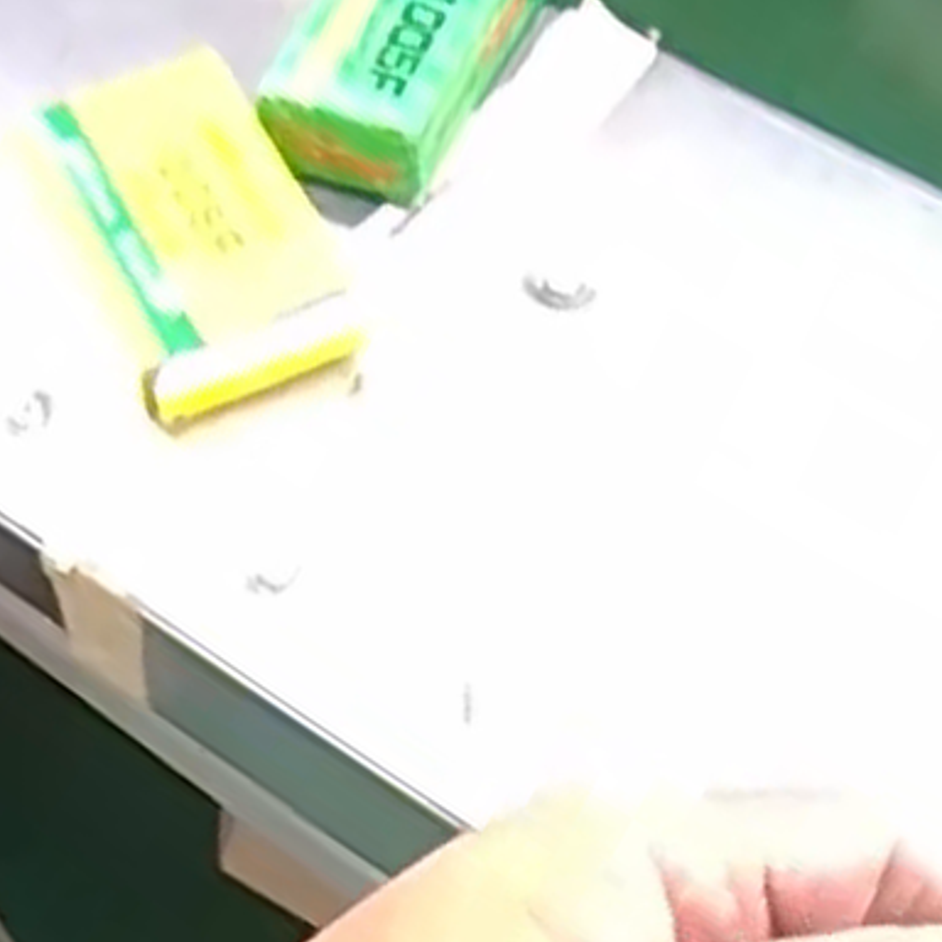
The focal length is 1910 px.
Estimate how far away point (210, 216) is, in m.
0.507
